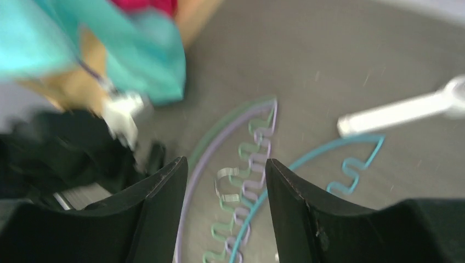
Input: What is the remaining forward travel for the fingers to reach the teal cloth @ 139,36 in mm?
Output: Approximately 224 mm.
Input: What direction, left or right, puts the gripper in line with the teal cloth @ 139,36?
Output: Going by the photo, left.
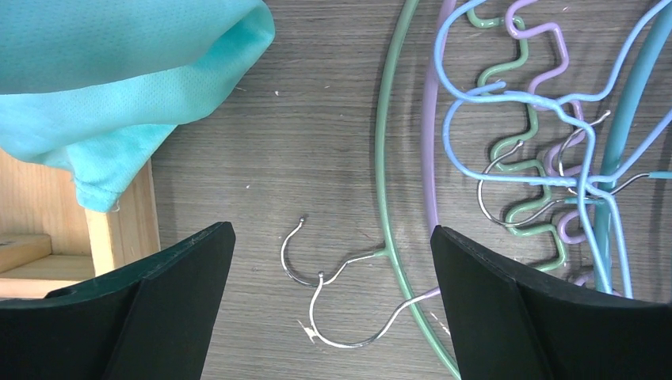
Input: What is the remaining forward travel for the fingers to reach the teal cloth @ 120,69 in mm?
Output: Approximately 12 mm.
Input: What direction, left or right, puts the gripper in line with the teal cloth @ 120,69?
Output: Going by the photo, left.
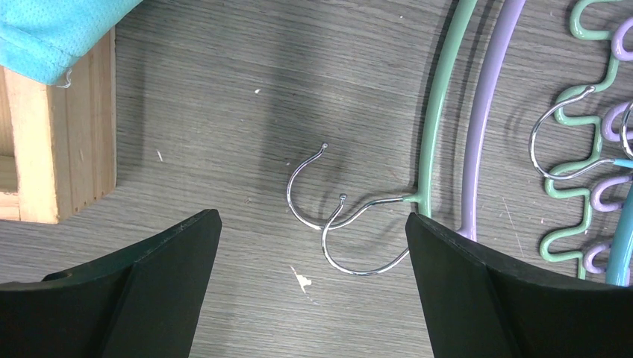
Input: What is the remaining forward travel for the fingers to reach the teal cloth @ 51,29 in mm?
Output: Approximately 36 mm.
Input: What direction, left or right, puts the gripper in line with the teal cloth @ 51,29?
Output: Going by the photo, left.
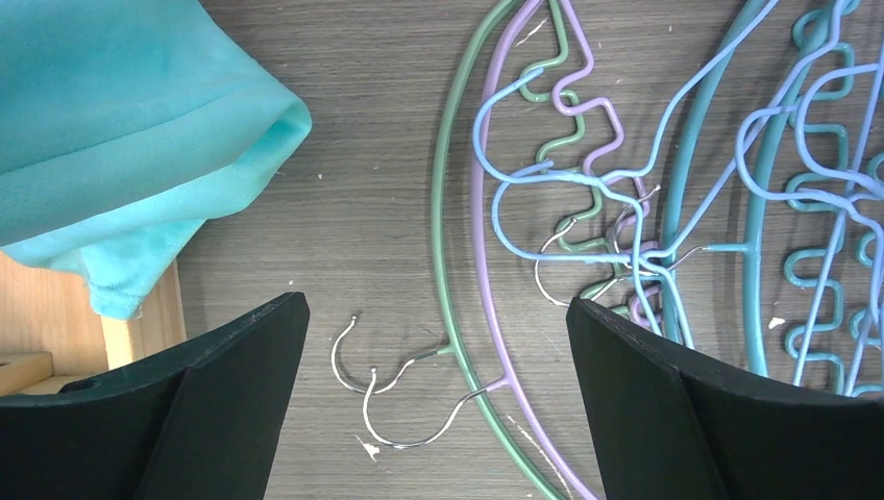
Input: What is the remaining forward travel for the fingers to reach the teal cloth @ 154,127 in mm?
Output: Approximately 37 mm.
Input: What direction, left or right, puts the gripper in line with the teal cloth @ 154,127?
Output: Going by the photo, left.
